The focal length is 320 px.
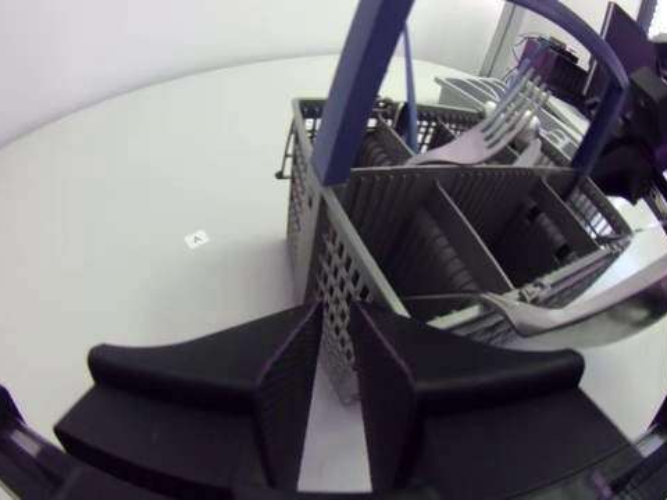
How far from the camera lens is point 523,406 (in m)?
0.04

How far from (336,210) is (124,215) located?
0.722 ft

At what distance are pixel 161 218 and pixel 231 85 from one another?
307 millimetres

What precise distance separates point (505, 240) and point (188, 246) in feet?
0.82

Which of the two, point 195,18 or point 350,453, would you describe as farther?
point 195,18

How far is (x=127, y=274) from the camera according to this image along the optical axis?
0.665ft

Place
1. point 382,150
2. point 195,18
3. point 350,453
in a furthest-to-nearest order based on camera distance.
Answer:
point 195,18 > point 382,150 > point 350,453

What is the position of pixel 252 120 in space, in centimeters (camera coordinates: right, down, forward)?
(-10.5, -16.5, 37.0)

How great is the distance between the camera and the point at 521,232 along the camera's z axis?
210 millimetres

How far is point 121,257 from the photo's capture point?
21.0 centimetres

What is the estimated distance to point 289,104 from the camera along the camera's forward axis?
1.363 ft

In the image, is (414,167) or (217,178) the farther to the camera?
(217,178)

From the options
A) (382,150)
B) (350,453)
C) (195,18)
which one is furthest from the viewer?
(195,18)

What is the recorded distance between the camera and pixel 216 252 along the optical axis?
0.23 metres

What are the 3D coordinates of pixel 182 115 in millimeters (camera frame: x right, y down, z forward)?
(-202, -174, 357)

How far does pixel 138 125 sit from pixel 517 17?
40.27 inches

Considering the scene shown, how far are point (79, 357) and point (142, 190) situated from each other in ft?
0.55

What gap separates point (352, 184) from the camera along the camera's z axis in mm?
152

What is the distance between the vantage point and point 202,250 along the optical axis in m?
0.23

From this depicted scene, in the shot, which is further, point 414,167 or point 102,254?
point 102,254

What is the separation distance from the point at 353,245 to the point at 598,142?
25.6 cm

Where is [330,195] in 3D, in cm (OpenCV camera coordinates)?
(-0.1, -2.2, 12.7)

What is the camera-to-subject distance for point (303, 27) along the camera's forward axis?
21.73 inches
